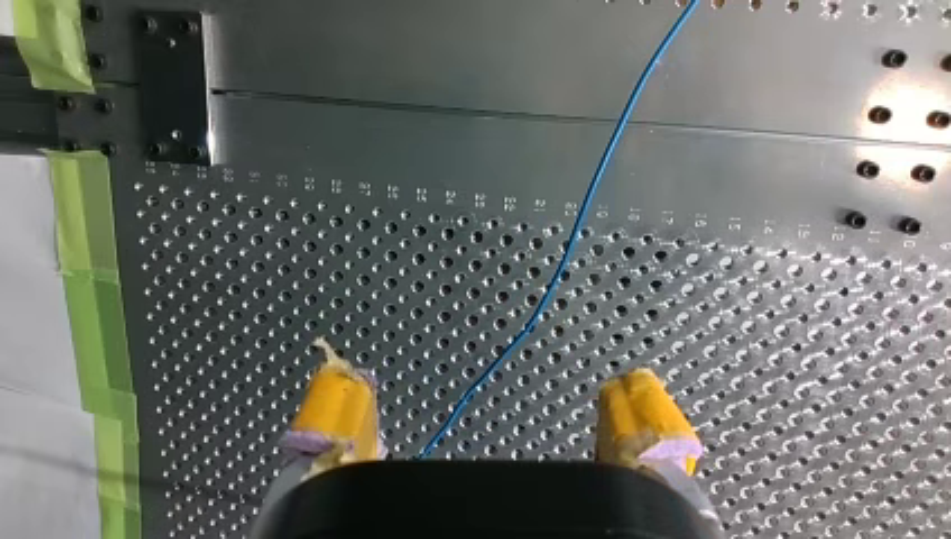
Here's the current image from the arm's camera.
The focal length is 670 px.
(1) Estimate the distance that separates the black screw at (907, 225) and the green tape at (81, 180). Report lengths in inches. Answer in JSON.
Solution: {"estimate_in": 21.7}
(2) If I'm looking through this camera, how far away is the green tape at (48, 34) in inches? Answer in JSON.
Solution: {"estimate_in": 18.1}
